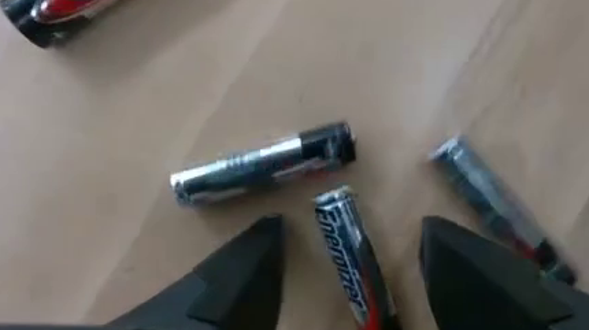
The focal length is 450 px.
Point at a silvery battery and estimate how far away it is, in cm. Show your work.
Location: (317, 149)
Endpoints: (174, 192), (356, 140)
Span in pixels = √((356 − 174)² + (192 − 140)²) = 189 px
Actual span ≈ 3.7 cm
Distance = focal length × actual span ÷ span in pixels = 450 × 3.7 ÷ 189 = 8.8 cm
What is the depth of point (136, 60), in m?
0.09
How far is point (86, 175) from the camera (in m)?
0.09
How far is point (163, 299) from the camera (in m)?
0.06
